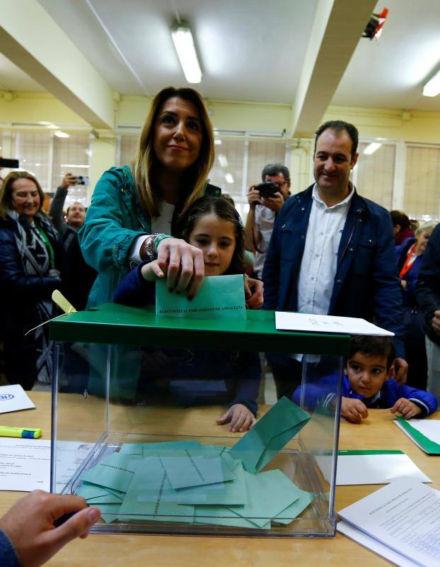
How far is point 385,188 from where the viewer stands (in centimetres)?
613

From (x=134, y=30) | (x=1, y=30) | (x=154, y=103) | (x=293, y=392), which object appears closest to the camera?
(x=293, y=392)

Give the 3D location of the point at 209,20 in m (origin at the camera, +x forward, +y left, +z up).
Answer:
(3.93, 0.10, 2.43)

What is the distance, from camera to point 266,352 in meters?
0.60

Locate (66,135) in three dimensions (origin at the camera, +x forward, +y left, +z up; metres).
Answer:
(6.30, 2.27, 2.19)

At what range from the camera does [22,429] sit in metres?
0.91

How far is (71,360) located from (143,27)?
442 cm

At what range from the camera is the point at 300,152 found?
6035 millimetres

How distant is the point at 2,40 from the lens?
342 cm

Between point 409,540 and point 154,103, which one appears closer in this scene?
point 409,540

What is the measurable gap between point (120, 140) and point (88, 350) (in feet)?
20.2

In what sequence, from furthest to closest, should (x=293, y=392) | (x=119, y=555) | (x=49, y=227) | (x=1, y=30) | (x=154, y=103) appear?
1. (x=1, y=30)
2. (x=49, y=227)
3. (x=154, y=103)
4. (x=293, y=392)
5. (x=119, y=555)

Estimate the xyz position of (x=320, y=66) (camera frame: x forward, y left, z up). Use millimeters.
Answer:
(3611, -858, 1840)

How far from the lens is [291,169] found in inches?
239

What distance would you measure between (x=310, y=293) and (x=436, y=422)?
0.71 metres

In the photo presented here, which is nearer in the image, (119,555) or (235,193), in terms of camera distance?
(119,555)

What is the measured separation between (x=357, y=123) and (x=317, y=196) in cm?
487

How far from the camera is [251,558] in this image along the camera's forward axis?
0.55m

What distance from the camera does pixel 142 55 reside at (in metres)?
4.74

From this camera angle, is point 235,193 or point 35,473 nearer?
point 35,473

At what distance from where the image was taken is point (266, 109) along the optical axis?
20.0 feet

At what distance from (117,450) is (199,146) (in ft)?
2.77

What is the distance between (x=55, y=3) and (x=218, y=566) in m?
4.58
